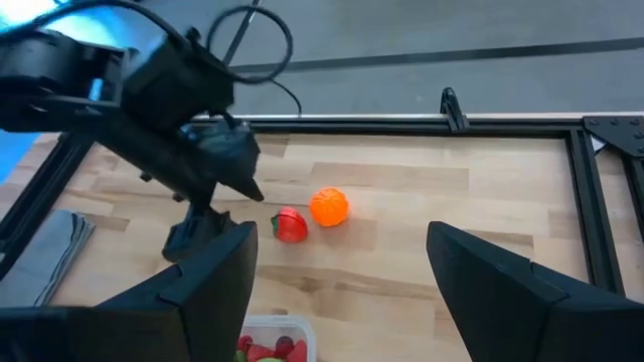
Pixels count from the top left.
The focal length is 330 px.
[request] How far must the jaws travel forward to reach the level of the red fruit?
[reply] Roughly 29 centimeters.
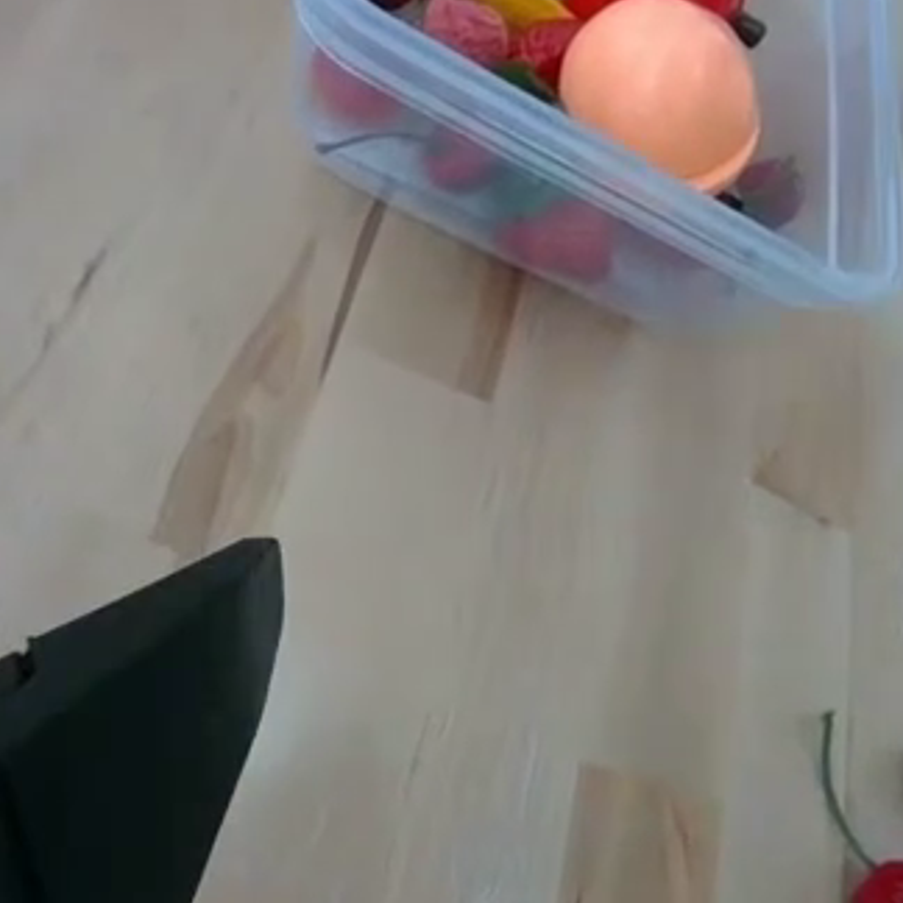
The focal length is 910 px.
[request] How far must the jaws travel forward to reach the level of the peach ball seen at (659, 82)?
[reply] Roughly 14 centimeters.
